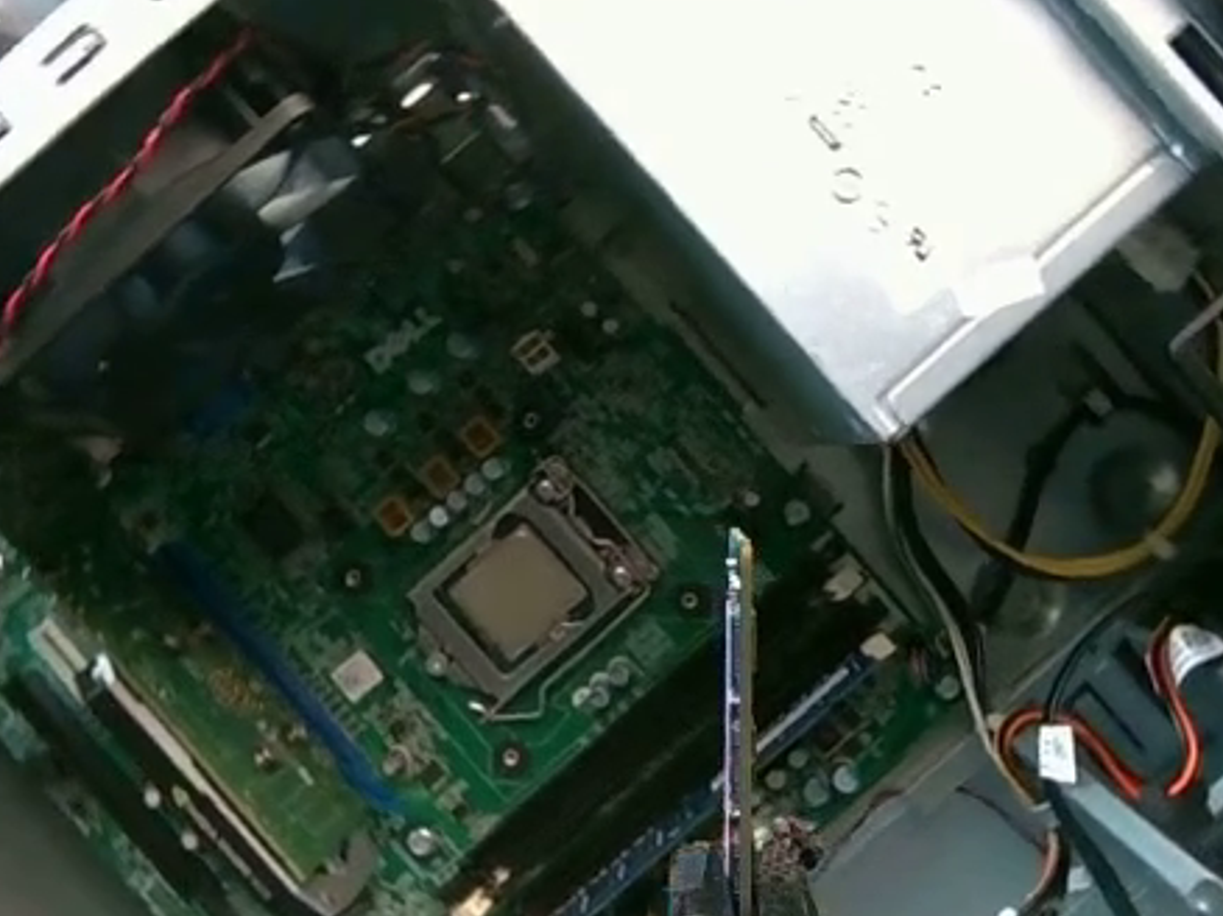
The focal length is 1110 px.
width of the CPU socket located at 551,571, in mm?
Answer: My estimate is 48 mm.
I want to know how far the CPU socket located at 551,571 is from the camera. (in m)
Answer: The depth is 0.342 m.
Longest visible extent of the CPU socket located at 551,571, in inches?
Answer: Roughly 2.8 in at its longest.
